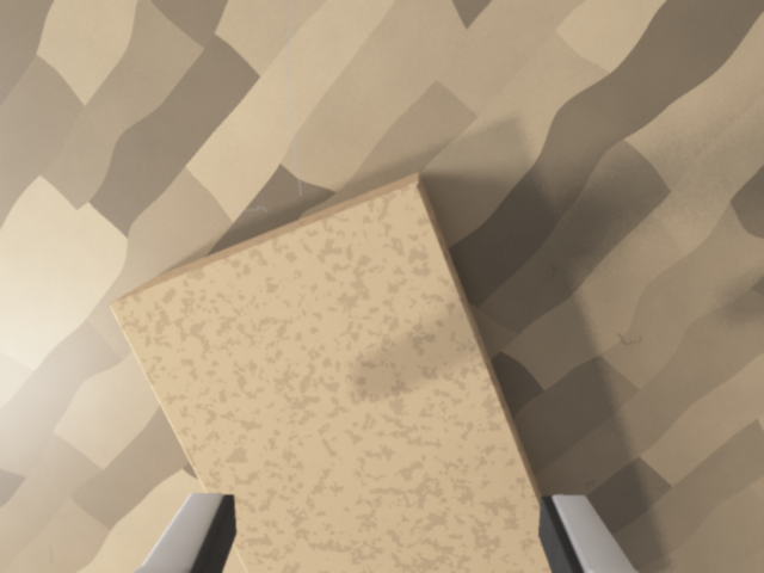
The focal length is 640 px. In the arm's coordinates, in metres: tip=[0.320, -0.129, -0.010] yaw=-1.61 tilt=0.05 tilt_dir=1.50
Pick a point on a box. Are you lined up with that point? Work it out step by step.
Box: pixel (342, 396)
Going straight down, the gripper lands at: (393, 439)
Offset right in the picture ~ -0.013 m
Offset up in the picture ~ 0.012 m
Picture right, in the arm's axes = (cos(yaw), sin(yaw)) = (cos(-1.61), sin(-1.61)) = (-0.039, -0.999)
Picture up, in the arm's axes = (-sin(yaw), cos(yaw)) = (0.999, -0.039)
Move = offset right * picture right + offset up * picture up = -0.013 * (-0.039, -0.999) + 0.012 * (0.999, -0.039) = (0.012, 0.013) m
Goal = tip + move = (0.320, -0.129) + (0.012, 0.013) = (0.332, -0.116) m
Distance to move = sqrt(0.012**2 + 0.013**2) = 0.018 m
Lined up (within 0.02 m)? 0.018 < 0.02, so yes
